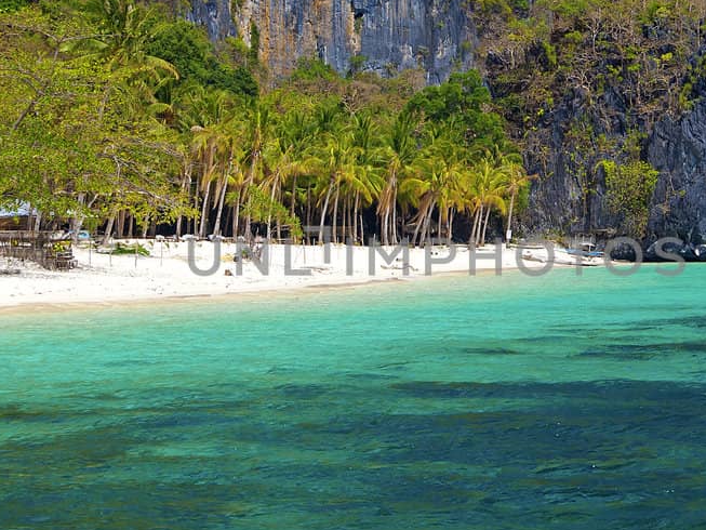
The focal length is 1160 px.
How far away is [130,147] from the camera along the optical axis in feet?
169

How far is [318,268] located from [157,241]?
38.0 feet

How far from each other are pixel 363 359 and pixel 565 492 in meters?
11.9

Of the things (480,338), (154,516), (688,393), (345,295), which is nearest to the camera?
(154,516)

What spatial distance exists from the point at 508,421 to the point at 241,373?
6.39 meters

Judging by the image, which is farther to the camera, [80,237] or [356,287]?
[80,237]

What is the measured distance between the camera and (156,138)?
61462 millimetres

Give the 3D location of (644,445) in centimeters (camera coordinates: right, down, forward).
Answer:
(343, 211, 1348)

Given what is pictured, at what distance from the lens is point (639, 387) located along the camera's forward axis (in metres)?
18.5

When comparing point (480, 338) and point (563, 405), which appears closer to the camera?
point (563, 405)

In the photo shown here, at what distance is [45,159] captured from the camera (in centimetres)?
4432

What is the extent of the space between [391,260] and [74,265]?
3091cm

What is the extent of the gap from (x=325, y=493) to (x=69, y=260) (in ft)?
129

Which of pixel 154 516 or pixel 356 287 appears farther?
pixel 356 287

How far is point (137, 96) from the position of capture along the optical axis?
207ft

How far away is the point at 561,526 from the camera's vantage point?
32.2ft

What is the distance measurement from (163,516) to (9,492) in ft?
5.92

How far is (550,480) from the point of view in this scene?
11.6 m

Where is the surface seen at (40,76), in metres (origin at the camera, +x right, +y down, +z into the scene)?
(-12.24, -7.43, 46.71)

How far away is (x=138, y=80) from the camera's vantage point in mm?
69340

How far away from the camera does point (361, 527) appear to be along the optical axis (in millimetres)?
9881

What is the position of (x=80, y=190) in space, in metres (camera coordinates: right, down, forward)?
(-11.31, -3.10, 49.49)

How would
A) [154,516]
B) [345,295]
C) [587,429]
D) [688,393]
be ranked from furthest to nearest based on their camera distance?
[345,295]
[688,393]
[587,429]
[154,516]
